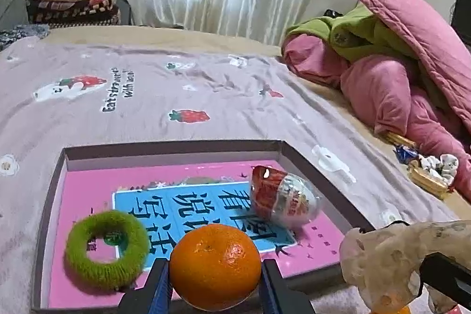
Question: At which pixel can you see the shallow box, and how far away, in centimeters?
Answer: (x=53, y=198), 25.5 cm

